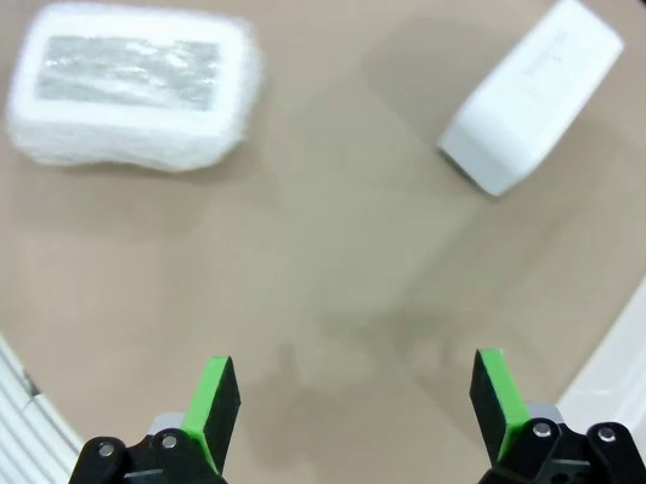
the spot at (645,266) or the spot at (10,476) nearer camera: spot at (645,266)
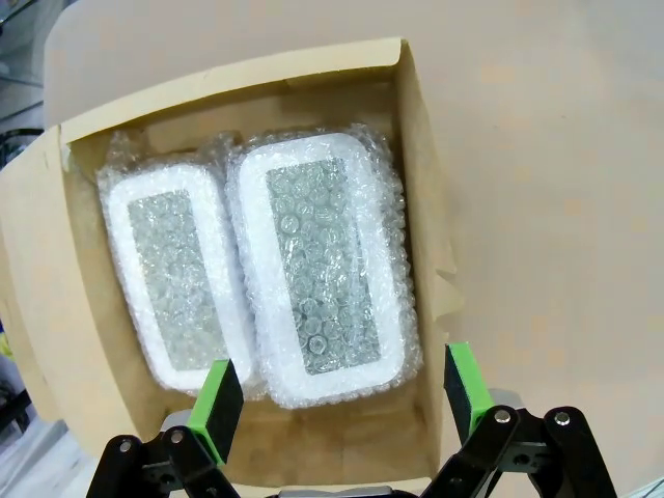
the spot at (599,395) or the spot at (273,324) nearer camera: spot at (273,324)
